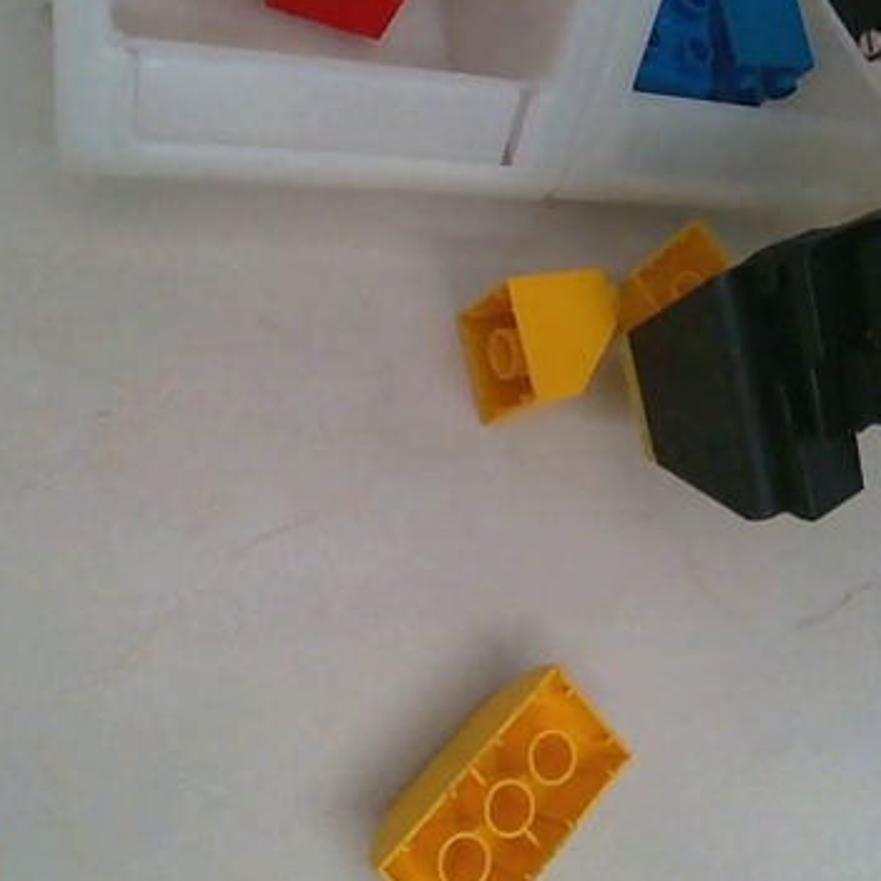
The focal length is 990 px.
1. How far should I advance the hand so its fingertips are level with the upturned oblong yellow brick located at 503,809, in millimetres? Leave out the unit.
106
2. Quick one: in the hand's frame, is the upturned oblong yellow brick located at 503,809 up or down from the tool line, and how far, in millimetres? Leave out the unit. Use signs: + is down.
102
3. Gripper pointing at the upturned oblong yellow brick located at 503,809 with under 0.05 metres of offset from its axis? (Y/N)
N
